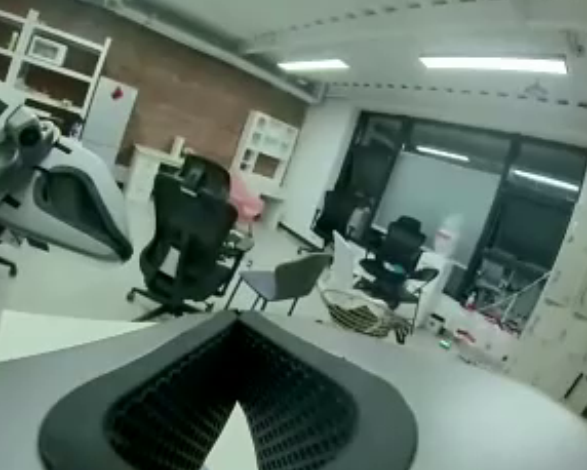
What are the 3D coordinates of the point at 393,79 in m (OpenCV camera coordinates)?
(1.493, -2.138, 4.049)

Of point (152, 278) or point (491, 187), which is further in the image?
point (491, 187)

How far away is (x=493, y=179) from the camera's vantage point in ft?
11.924

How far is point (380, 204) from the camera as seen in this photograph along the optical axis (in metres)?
4.789

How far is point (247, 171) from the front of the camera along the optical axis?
526.2 centimetres

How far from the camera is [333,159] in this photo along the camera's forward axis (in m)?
5.039

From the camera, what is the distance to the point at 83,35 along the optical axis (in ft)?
10.083

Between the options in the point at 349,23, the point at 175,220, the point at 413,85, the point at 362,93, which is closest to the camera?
the point at 175,220

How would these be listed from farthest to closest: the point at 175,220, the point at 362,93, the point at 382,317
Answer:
the point at 362,93
the point at 382,317
the point at 175,220

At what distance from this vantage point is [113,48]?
3408 millimetres

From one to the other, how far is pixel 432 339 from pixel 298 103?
14.502 ft

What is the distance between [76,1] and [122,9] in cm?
74.1

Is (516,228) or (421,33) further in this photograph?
(516,228)

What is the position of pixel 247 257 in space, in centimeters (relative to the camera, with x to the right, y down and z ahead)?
(-55.0, 28.2, 378.9)

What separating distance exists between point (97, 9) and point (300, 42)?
2971 millimetres

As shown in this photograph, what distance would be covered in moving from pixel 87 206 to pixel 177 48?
491.6 cm

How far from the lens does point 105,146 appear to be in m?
3.392

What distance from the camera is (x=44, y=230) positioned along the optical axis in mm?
186

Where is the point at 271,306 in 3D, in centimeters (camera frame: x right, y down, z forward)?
(-18.1, 64.0, 281.0)

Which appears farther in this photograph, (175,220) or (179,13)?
(179,13)

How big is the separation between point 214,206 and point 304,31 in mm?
2773

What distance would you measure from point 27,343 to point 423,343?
348.5cm

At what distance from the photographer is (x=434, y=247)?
3.649 m
